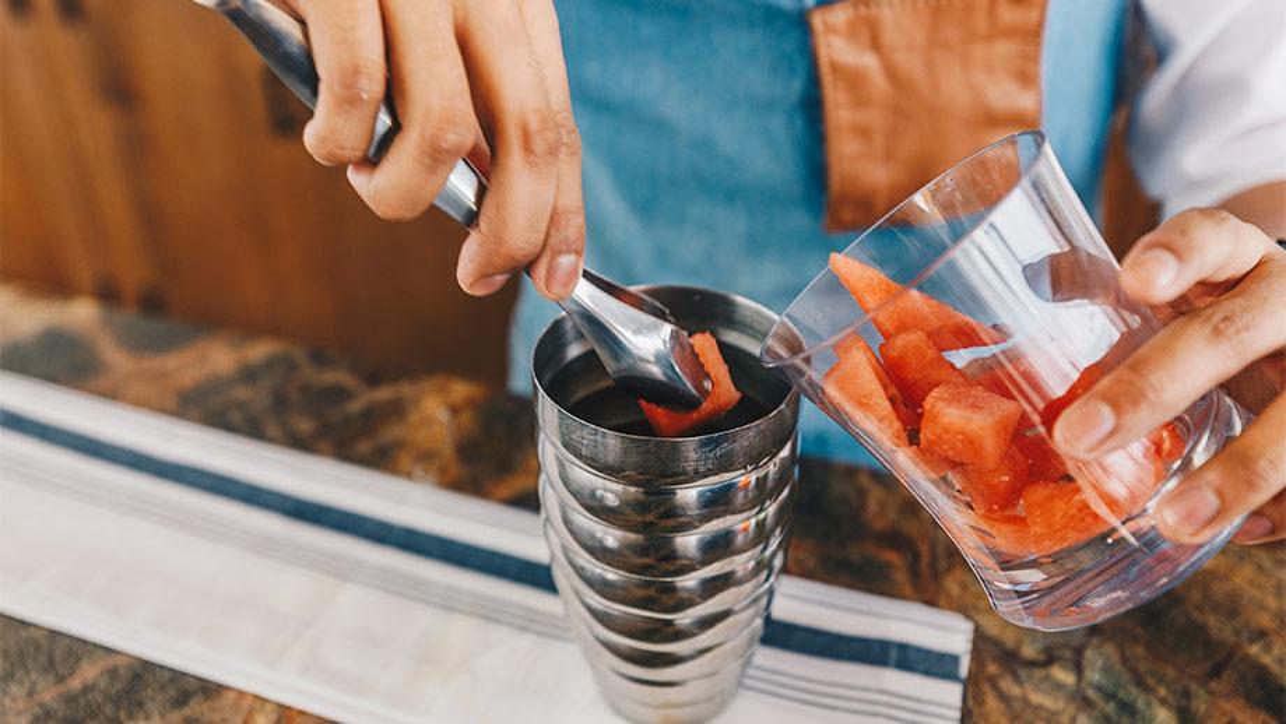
Prompt: How far apart, point to point, are the red watermelon chunk at column 909, row 308 and the clear drinking glass at column 1004, row 366?
[A] 10 mm
[B] 55 mm
[C] 31 mm
[D] 17 mm
Response: C

Prompt: How far apart, point to point, are the point at column 646, row 604 and the glass base at column 1111, row 554?
[A] 28 mm
[B] 128 mm
[C] 60 mm
Response: B

Prompt: How far apart, point to point, are the glass rim at column 919, row 274 and the point at column 1227, row 614?
[A] 134 mm
[B] 221 mm
Response: B

Prompt: How far apart, point to point, are the point at column 45, row 614 and the point at column 1118, row 505?
[A] 234 mm
[B] 503 mm
[C] 343 mm
Response: C

Prompt: camera to the glass rim distance pls
[A] 350 mm
[B] 667 mm
Response: A

